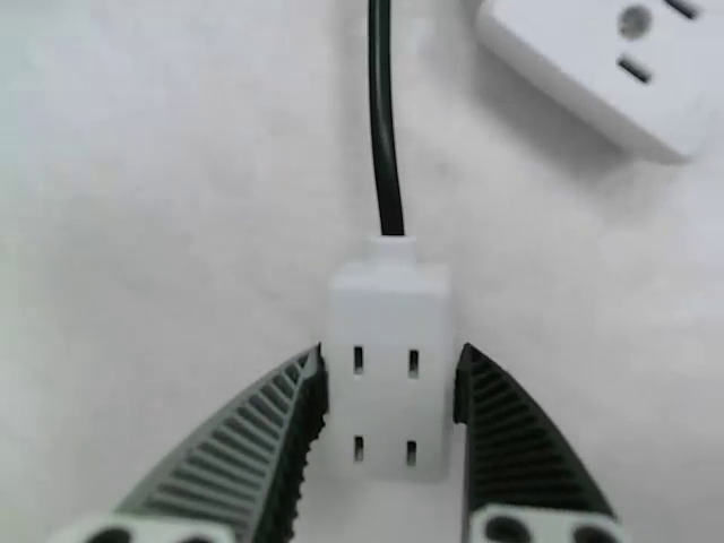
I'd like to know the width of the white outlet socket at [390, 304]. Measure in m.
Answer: 0.029 meters
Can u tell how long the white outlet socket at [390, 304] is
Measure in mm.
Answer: 55 millimeters
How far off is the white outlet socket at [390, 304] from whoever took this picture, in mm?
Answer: 108 millimeters
